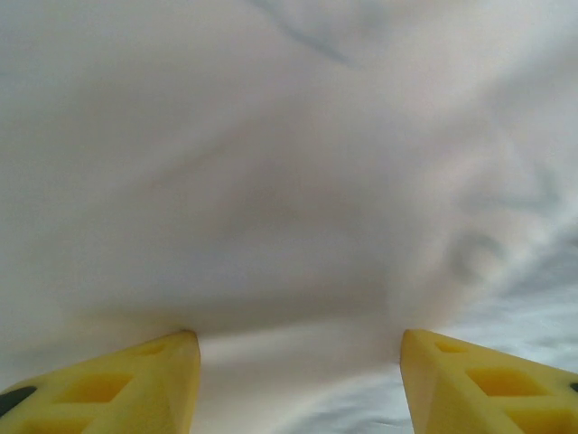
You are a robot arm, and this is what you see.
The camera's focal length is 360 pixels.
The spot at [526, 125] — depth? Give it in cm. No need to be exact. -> 10 cm
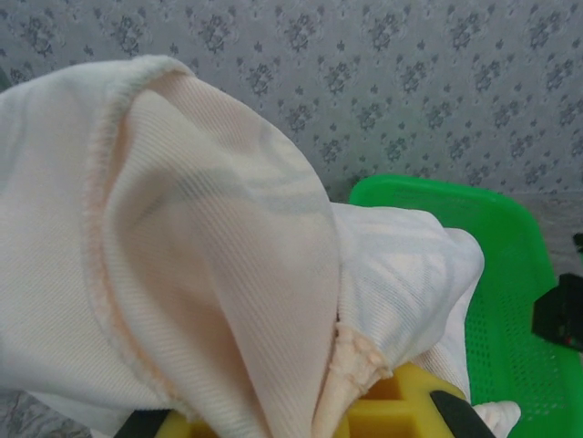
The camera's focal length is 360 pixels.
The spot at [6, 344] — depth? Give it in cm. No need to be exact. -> 6 cm
